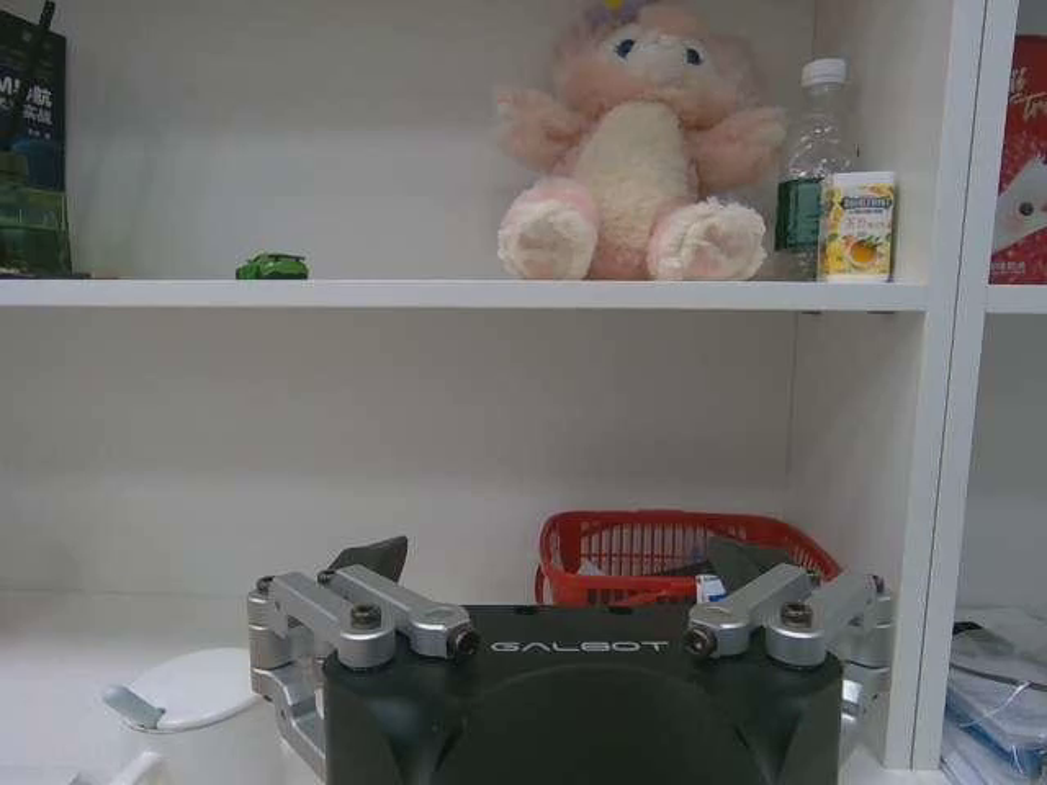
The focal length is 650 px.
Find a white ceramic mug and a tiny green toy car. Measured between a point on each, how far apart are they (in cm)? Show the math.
White ceramic mug: pixel (208, 735), depth ≈ 36.7 cm
Tiny green toy car: pixel (267, 265), depth ≈ 49.9 cm
Difference in the image plane ≈ 29.8 cm
Depth difference = 49.9 - 36.7 = 13.2 cm
Straight-line distance = √(difference in the image plane² + depth difference²) = √(29.8² + 13.2²) = 32.6 cm
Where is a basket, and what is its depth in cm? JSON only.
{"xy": [633, 547], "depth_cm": 68.7}
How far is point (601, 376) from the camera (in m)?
0.678
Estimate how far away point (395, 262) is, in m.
0.674
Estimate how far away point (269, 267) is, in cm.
49.8
